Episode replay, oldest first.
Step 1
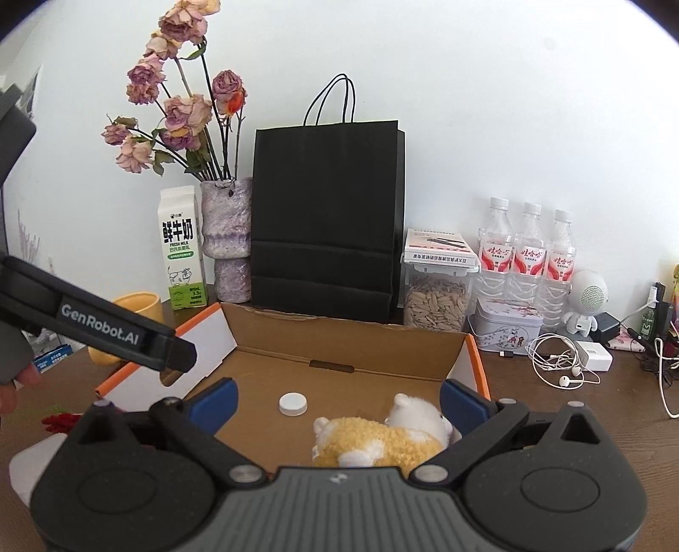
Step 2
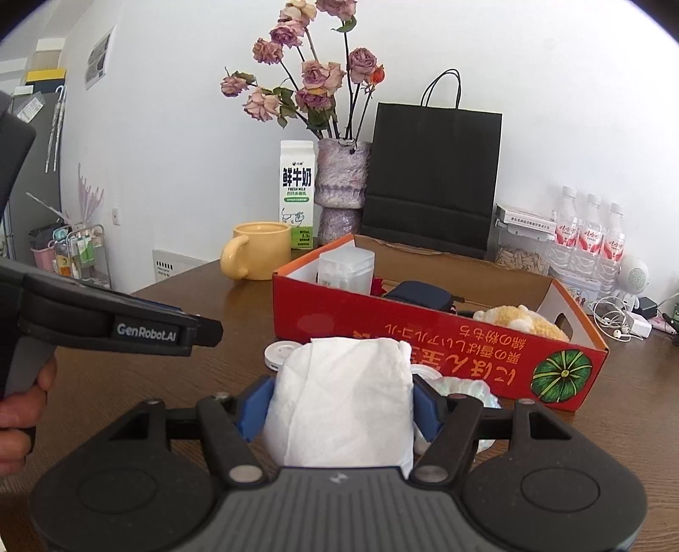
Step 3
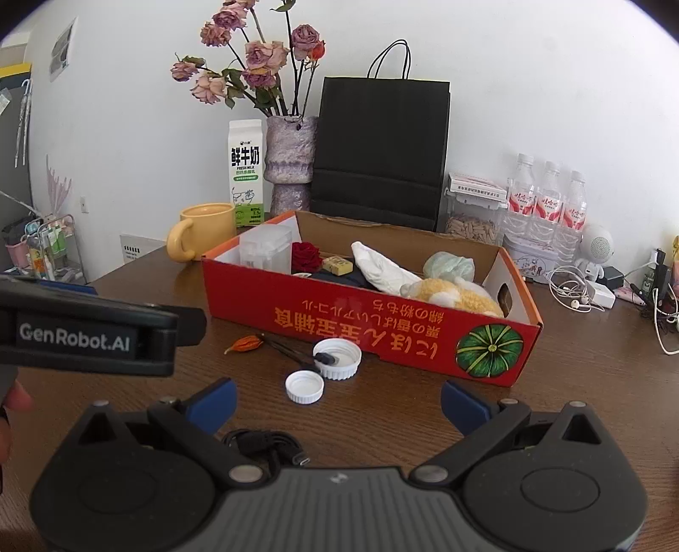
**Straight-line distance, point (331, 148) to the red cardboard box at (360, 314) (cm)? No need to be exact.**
Roughly 43cm.

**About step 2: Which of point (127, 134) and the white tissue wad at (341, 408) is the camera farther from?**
The more distant is point (127, 134).

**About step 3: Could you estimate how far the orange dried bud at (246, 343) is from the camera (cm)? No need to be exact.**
28cm, roughly.

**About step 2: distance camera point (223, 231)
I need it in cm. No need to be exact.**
That's 96cm.

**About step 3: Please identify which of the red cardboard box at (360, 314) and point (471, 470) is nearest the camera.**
Point (471, 470) is closer.

